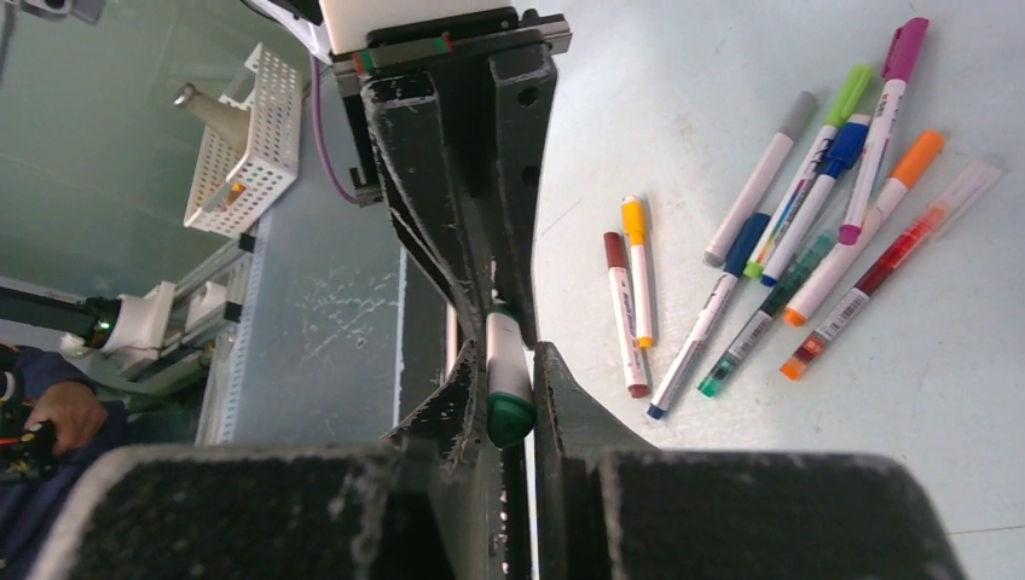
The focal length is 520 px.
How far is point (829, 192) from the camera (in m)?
0.299
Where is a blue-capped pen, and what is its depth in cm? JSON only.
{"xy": [845, 150], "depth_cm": 29.2}
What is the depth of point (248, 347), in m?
0.732
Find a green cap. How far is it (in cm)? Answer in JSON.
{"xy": [860, 75], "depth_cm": 30.1}
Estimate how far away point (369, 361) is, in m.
0.535
